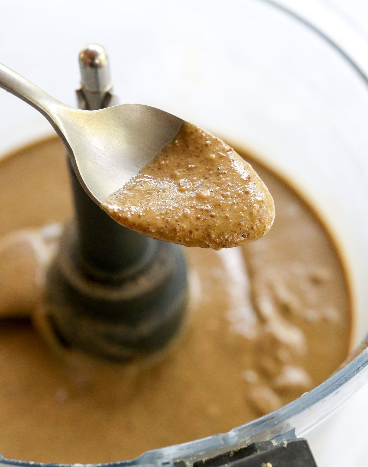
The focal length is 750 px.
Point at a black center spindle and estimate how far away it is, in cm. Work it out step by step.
Position in the image: (111, 266)
Endpoints: (83, 49), (123, 359)
Apparent span = sqrt((123 - 83)**2 + (359 - 49)**2) = 313 px
Real span ~ 10.9 cm
Depth = focal length * real span / apparent span = 750 * 10.9 / 313 = 26.1 cm
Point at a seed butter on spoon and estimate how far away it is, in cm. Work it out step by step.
Position in the image: (195, 195)
Endpoints: (102, 202), (272, 199)
Apparent span = sqrt((272 - 102)**2 + (202 - 199)**2) = 170 px
Real span ~ 4.3 cm
Depth = focal length * real span / apparent span = 750 * 4.3 / 170 = 19.0 cm
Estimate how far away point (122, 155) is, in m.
0.202
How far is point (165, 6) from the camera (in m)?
0.290
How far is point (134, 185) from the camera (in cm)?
20.1
